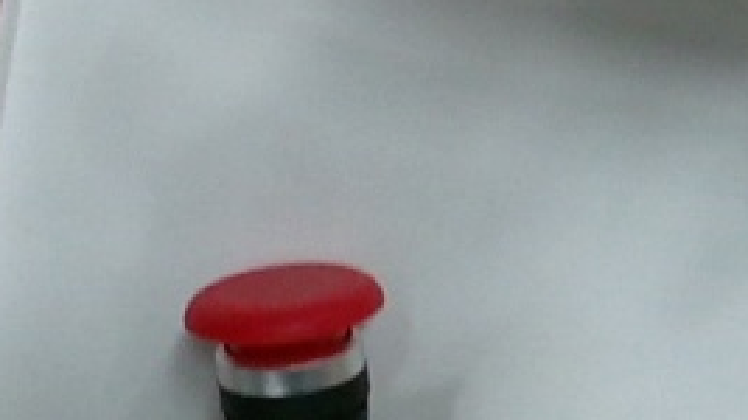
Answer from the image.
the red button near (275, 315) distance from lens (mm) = 268
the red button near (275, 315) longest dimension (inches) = 1.9
